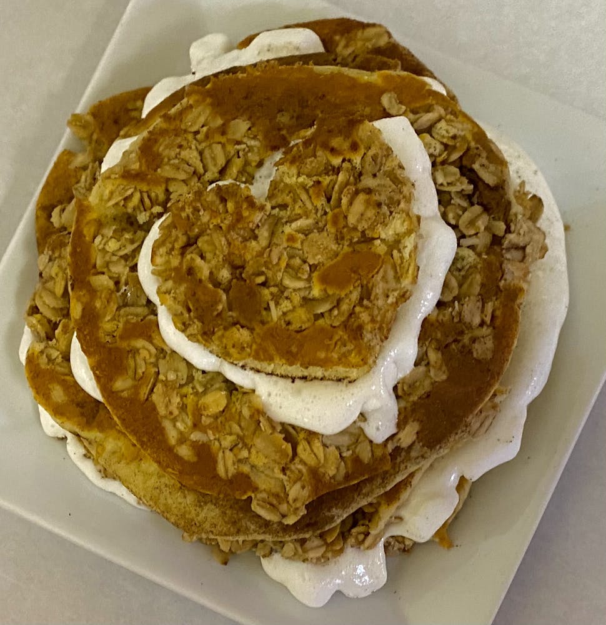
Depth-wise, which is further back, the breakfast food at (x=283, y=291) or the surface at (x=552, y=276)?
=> The surface at (x=552, y=276) is further away.
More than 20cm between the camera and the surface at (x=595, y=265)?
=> Yes
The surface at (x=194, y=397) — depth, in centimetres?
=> About 30cm from the camera.
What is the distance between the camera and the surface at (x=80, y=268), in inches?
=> It's 12in away.
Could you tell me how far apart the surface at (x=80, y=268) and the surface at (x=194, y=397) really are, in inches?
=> About 2in.
